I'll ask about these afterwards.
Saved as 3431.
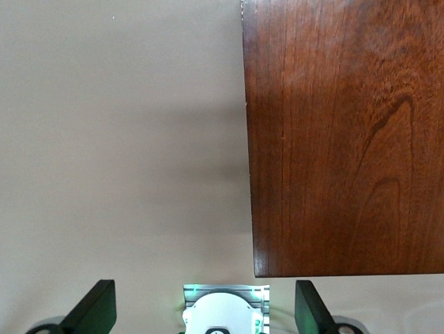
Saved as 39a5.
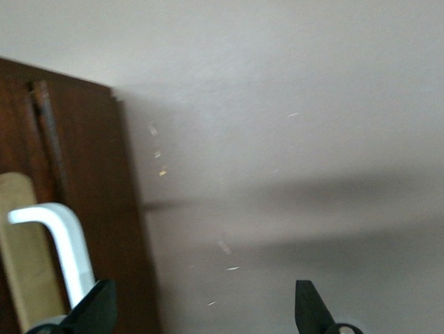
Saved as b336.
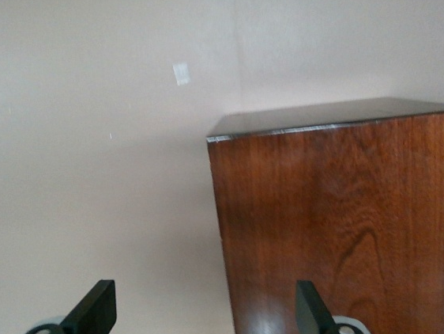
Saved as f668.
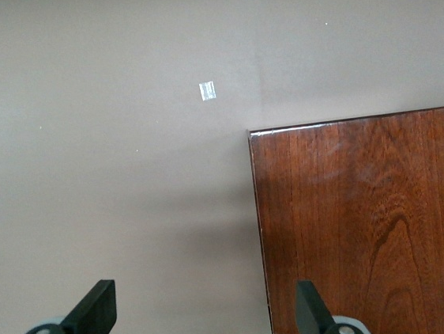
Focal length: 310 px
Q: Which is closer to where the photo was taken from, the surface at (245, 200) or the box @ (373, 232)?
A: the box @ (373, 232)
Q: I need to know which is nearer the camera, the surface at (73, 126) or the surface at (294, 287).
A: the surface at (294, 287)
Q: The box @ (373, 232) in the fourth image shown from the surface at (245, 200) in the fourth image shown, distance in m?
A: 0.249 m
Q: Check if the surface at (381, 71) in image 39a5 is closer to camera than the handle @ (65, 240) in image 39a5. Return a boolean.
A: false
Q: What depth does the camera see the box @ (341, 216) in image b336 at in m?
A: 0.315 m
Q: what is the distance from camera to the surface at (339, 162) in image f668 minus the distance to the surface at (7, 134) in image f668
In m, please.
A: -0.229 m
